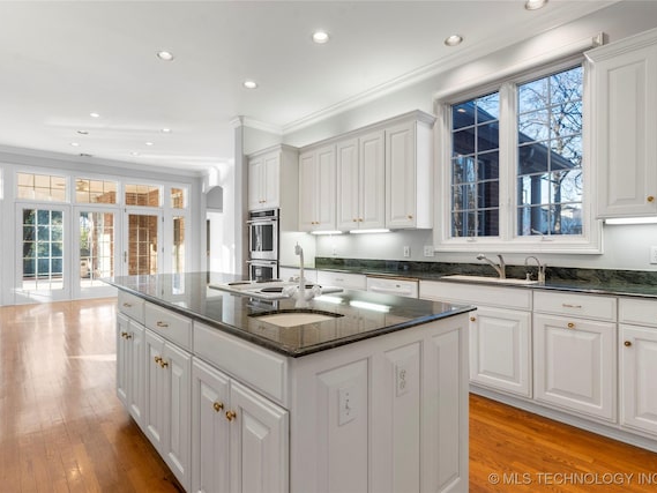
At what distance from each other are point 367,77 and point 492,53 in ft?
4.08

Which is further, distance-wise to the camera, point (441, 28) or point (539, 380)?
point (441, 28)

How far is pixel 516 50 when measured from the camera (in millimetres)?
3100

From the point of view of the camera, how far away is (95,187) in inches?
299

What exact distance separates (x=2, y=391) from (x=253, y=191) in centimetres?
328

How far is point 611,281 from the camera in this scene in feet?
8.45

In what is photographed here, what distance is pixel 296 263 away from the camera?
4.97m

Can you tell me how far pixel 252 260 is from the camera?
5032 millimetres

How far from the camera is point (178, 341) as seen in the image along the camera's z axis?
167 centimetres

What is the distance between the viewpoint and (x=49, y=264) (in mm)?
7010

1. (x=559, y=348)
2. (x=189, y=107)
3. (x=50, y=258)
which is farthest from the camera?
(x=50, y=258)

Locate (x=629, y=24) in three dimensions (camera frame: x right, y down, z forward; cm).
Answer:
(208, -153, 252)

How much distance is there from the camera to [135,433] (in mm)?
2326

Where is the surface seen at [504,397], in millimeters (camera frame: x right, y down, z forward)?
(1301, 1121, 2714)

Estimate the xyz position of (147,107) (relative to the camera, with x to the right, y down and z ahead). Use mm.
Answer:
(-2370, -1811, 4813)

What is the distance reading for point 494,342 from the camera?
266 centimetres

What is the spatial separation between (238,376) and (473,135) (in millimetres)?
3181

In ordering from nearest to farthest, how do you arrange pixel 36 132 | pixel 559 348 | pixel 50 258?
1. pixel 559 348
2. pixel 36 132
3. pixel 50 258

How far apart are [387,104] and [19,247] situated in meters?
6.95

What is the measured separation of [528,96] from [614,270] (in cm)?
158

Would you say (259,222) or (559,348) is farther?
(259,222)

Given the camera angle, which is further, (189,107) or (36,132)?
(36,132)

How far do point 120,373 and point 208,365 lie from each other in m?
1.43
